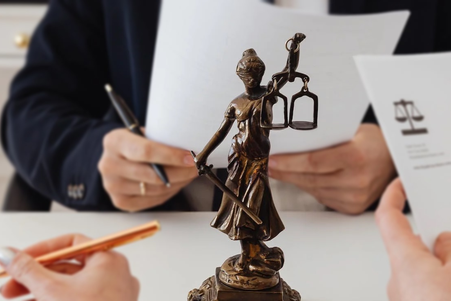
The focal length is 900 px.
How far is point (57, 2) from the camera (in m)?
1.307
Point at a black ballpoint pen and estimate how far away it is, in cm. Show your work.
Location: (132, 126)
Edges: (106, 84), (168, 186)
Apparent span = √((168 − 106)² + (186 − 84)²) = 119 px
Physical span ≈ 12.7 cm
Depth = focal length × physical span ÷ apparent span = 900 × 12.7 ÷ 119 = 96.1 cm
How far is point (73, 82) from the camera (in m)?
1.300
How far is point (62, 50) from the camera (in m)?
1.302
